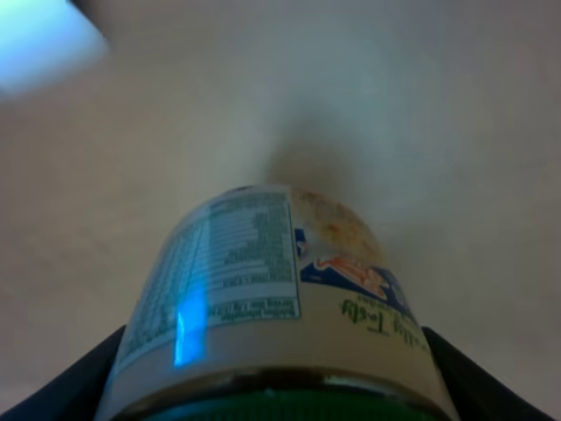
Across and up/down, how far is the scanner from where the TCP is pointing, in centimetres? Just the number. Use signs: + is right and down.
[-14.5, -6.9]

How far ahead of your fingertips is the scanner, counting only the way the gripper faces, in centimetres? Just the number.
13.6

